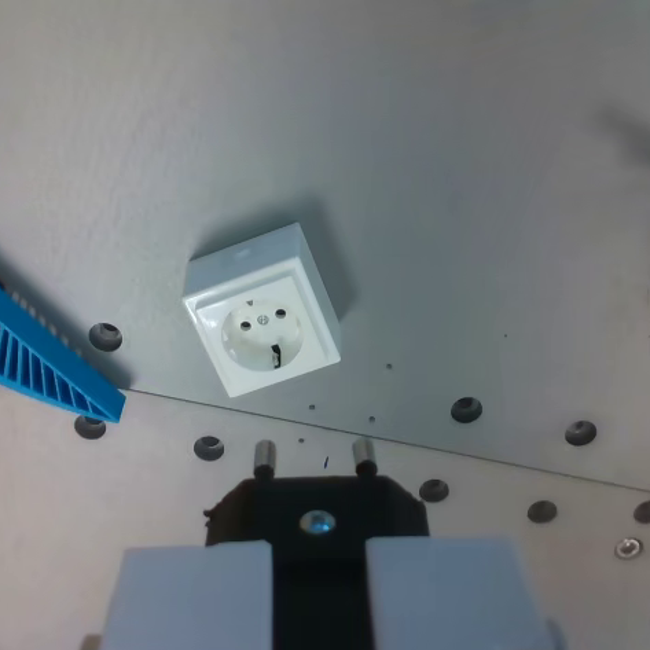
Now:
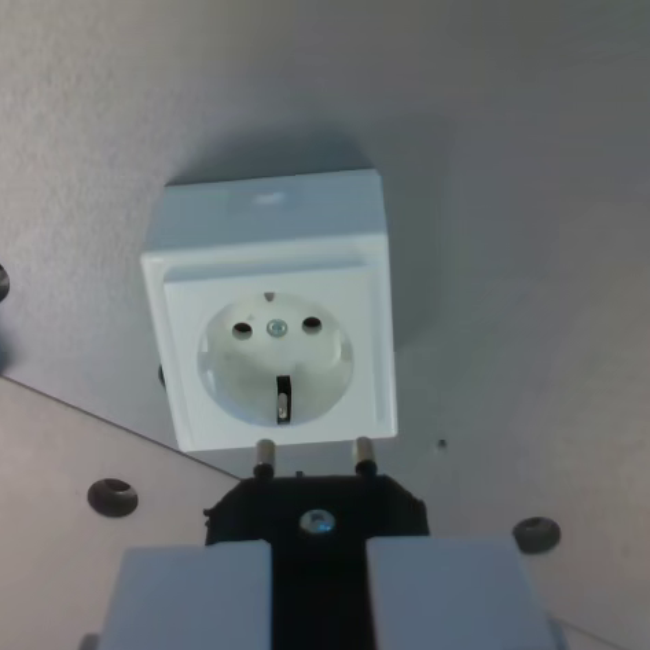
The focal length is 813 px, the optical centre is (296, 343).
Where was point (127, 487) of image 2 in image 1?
[215, 440]
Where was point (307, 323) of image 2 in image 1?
[278, 313]
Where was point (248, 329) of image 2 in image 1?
[248, 324]
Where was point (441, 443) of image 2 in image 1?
[388, 366]
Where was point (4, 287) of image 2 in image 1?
[119, 339]
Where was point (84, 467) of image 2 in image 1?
[188, 433]
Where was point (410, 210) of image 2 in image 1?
[322, 239]
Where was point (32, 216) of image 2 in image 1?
[124, 295]
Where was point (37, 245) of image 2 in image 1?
[131, 310]
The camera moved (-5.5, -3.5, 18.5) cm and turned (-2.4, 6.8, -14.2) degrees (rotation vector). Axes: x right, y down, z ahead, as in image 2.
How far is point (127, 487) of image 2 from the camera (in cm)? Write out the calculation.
Match in image 1: (215, 440)
Lens distortion: small
With the camera's turn undone = (215, 440) rotated by (2.4, -6.8, 14.2) degrees = (100, 372)
Parallax in y = 372 - 487 = -115 px
Pixels from centre = 372 - 343 = 29 px
Depth = (focal length · move down - pixels from centre · move ahead) / parallax = (813 · (-3.5) - 29 · 18.5) / (-115) = (-2845.5 - 536.5) / (-115) = -3382 / (-115) = 29.4 cm
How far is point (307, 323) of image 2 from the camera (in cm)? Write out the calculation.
Match in image 1: (278, 313)
Lens distortion: small
With the camera's turn undone = (278, 313) rotated by (2.4, -6.8, 14.2) degrees = (194, 263)
Parallax in x = 194 - 307 = -113 px
Pixels from centre = 194 - 296 = -102 px
Depth = (focal length · move right - pixels from centre · move ahead) / parallax = (813 · (-5.5) - (-102) · 18.5) / (-113) = (-4471.5 - (-1887)) / (-113) = -2584.5 / (-113) = 22.9 cm
